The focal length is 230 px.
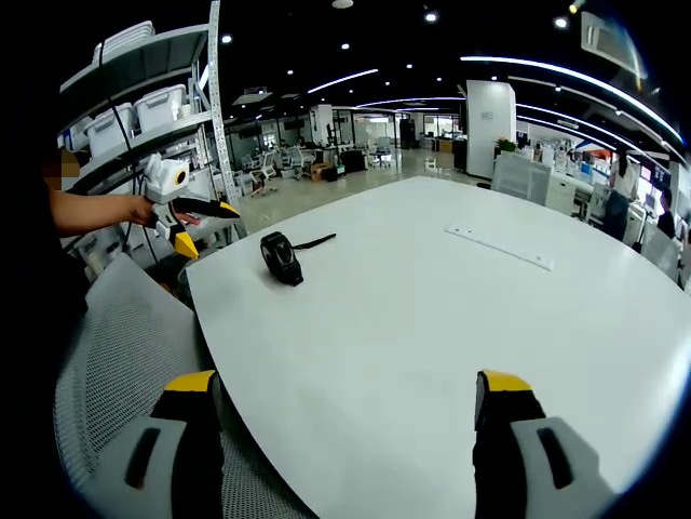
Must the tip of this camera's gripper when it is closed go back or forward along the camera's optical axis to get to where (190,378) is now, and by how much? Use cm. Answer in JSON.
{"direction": "back", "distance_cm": 4.8}

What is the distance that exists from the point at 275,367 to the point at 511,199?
106.8cm

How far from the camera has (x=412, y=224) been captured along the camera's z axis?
0.613m

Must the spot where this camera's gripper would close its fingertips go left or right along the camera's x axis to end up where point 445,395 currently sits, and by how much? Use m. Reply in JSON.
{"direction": "right", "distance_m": 0.105}

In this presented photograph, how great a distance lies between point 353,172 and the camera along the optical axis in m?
5.212

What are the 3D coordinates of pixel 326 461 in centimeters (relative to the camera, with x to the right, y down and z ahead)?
(-2.3, 19.2, 16.5)

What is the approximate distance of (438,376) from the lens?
237mm

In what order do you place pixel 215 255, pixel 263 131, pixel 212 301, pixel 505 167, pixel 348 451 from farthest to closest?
pixel 263 131
pixel 505 167
pixel 215 255
pixel 212 301
pixel 348 451

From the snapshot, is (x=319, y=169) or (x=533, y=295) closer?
(x=533, y=295)

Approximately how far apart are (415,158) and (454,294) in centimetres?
596.3

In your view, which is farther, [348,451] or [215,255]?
[215,255]

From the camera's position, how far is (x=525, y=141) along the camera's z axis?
388.4 cm

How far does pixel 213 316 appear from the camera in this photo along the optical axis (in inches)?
14.12

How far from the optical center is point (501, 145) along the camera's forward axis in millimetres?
2952

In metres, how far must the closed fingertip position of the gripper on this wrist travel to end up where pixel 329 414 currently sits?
0.134

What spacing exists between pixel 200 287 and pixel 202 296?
0.155 ft

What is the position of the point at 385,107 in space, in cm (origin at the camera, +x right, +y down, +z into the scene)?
(105.3, -462.7, 538.7)

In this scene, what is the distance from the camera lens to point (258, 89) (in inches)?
151.30

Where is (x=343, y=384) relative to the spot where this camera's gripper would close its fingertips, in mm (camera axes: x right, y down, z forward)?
(-11, 76, 119)

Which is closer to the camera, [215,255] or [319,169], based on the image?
[215,255]

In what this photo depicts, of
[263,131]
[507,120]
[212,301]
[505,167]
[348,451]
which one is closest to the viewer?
[348,451]

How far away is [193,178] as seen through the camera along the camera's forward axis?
3.040 ft

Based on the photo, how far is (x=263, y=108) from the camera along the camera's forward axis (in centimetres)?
487.4

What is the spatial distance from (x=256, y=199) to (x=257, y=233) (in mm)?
4173

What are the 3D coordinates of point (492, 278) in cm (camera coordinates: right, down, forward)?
(27.6, 2.1, 37.8)

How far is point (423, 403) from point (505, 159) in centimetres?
200.7

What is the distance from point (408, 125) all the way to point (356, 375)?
686.4cm
